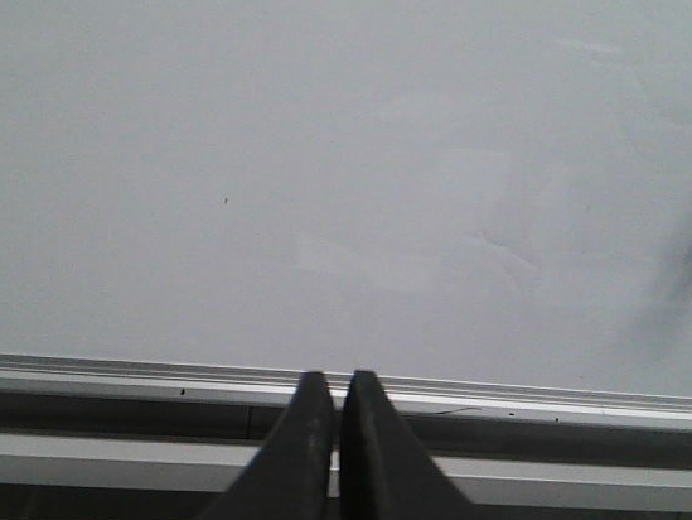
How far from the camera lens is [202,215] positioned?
0.273 meters

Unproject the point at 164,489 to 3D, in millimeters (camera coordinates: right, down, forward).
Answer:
(-95, 119, 330)

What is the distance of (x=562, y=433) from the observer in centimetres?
34.4

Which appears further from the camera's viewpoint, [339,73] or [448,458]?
[448,458]

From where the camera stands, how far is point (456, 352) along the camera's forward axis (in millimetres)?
312

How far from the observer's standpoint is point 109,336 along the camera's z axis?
294mm

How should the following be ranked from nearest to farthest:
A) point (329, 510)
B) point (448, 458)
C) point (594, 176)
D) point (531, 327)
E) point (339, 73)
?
point (329, 510)
point (339, 73)
point (594, 176)
point (531, 327)
point (448, 458)

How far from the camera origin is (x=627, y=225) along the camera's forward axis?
28.9cm

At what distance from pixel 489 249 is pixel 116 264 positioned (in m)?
0.170

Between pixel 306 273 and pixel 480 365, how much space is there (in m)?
0.102

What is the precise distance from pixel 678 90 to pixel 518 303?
4.55 inches

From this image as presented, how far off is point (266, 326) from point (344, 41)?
13.5 cm

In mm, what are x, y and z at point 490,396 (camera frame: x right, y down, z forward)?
(74, 70, 323)

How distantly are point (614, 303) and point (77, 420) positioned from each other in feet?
0.902

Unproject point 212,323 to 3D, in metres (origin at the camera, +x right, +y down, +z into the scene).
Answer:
(-0.063, 0.030, 0.295)

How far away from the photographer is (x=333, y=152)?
265mm

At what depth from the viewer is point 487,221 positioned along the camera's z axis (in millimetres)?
283

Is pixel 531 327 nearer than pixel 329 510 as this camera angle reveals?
No

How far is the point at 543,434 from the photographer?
0.344 m

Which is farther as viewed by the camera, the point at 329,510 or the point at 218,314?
the point at 218,314

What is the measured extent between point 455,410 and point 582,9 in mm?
197

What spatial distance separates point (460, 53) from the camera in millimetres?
252

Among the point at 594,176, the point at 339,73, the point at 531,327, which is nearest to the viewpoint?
the point at 339,73
